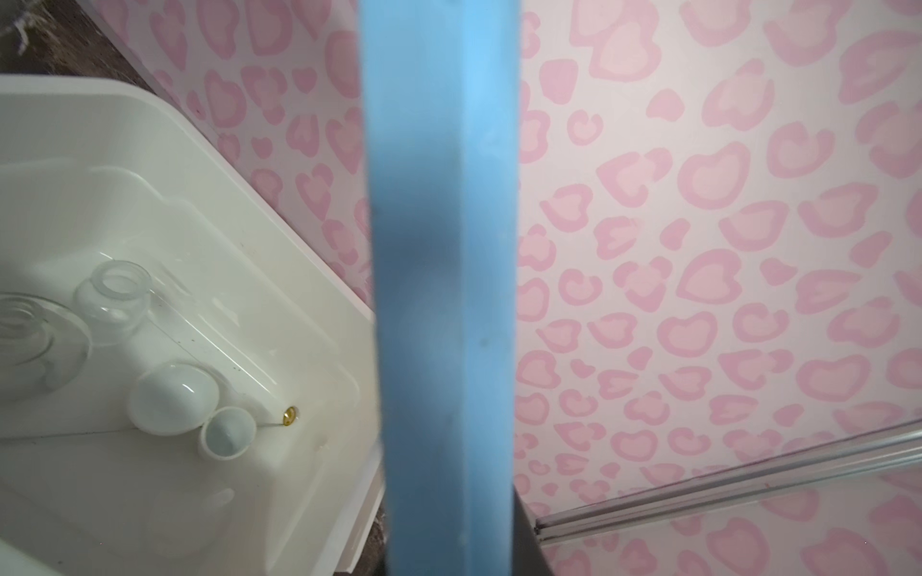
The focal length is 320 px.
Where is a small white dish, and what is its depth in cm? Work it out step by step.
Location: (174, 397)
Endpoints: (173, 363), (173, 435)
Span in pixels = 435 − 363 = 72 px
True span ≈ 6.3 cm
Depth = focal length × true span / span in pixels = 320 × 6.3 / 72 = 28.0 cm
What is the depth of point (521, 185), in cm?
43.0
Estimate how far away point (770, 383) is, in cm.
44.2
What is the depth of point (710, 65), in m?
0.34
